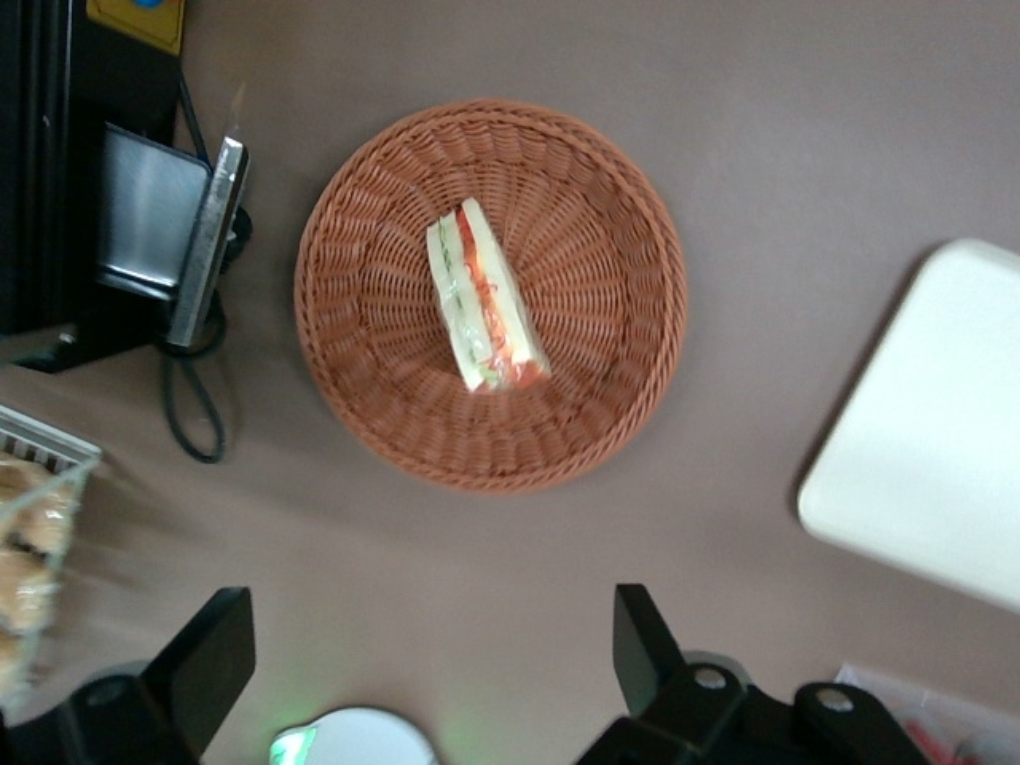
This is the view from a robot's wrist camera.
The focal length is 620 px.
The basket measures two hundred ninety-two millimetres across.
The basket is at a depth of four hundred eighty-three millimetres.
